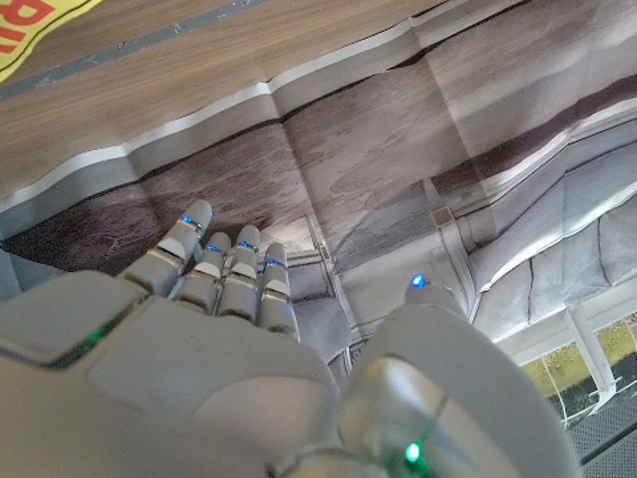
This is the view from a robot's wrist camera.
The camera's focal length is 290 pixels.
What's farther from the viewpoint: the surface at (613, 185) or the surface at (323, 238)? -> The surface at (613, 185) is further.
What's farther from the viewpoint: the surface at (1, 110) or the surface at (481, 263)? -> The surface at (481, 263) is further.
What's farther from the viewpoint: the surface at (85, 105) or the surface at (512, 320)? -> The surface at (512, 320) is further.
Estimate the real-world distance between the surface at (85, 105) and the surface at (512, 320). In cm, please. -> It comes to 76.8 centimeters.
